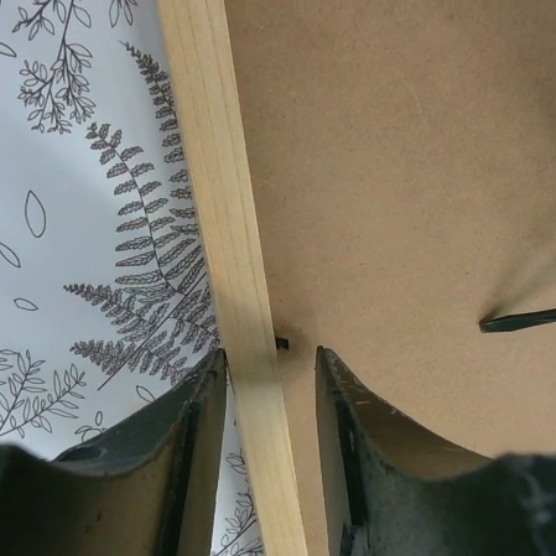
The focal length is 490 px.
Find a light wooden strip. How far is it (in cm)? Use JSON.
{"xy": [196, 24], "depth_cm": 11.4}
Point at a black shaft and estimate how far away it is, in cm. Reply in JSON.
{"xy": [512, 322], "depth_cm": 17.4}
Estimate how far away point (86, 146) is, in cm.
12.9
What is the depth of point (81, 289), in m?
0.141
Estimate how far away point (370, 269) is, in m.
0.156
